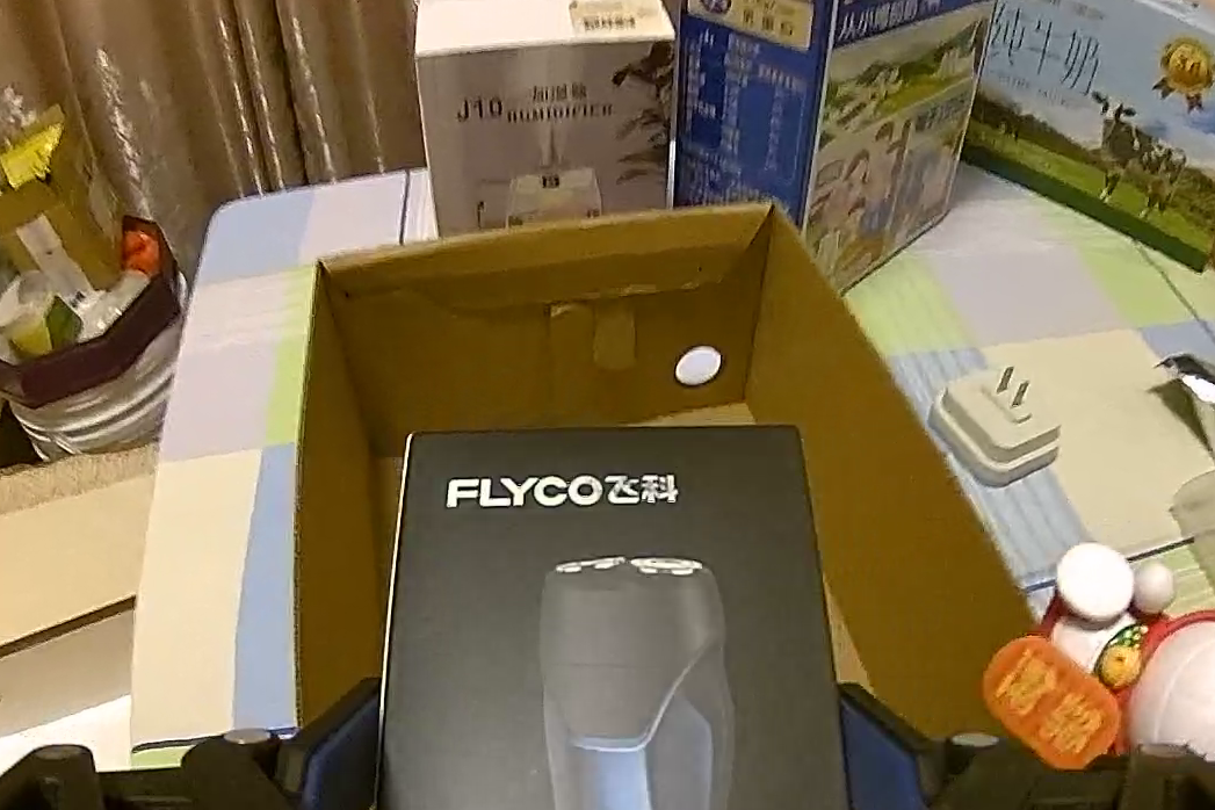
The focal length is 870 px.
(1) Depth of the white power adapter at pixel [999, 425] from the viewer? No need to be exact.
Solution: Measured from the camera, the white power adapter at pixel [999, 425] is 435 millimetres away.
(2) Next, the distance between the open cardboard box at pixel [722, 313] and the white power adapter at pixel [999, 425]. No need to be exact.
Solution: Straight-line distance, the open cardboard box at pixel [722, 313] to the white power adapter at pixel [999, 425]: 164 millimetres.
